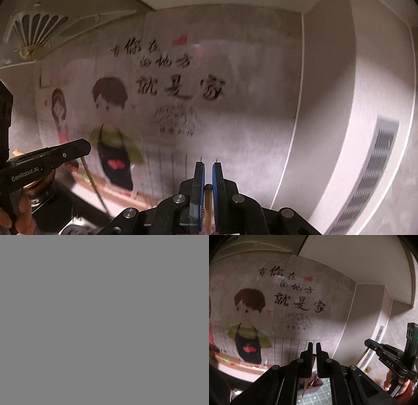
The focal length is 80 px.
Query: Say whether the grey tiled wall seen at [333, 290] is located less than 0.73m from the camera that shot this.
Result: Yep.
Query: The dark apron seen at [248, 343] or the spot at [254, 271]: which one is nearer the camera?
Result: The spot at [254, 271].
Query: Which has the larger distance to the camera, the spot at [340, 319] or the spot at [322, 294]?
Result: The spot at [340, 319].
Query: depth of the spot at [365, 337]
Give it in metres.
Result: 0.332m.
